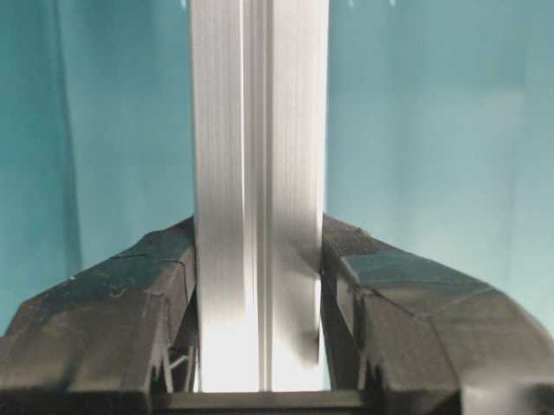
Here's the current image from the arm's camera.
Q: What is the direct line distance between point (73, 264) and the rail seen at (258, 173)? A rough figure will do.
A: 357 mm
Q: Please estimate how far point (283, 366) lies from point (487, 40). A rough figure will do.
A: 345 mm
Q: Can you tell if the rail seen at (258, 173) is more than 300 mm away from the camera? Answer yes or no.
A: no
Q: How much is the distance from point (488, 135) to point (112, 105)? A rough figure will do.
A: 284 mm
